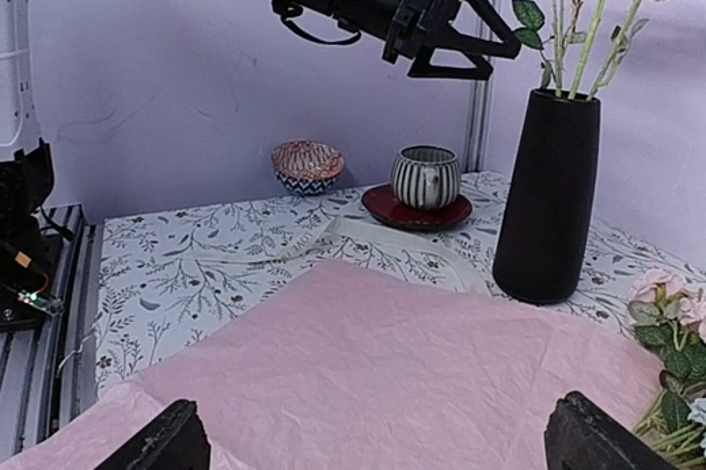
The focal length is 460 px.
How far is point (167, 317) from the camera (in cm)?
39.7
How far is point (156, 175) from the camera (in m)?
0.666
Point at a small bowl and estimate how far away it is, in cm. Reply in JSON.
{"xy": [307, 167], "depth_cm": 71.7}
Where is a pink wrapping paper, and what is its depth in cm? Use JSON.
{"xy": [364, 394], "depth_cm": 32.8}
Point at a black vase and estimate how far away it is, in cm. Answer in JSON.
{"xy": [549, 208], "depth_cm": 42.0}
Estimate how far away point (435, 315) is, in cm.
42.6
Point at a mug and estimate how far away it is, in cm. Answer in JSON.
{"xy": [425, 177], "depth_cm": 61.3}
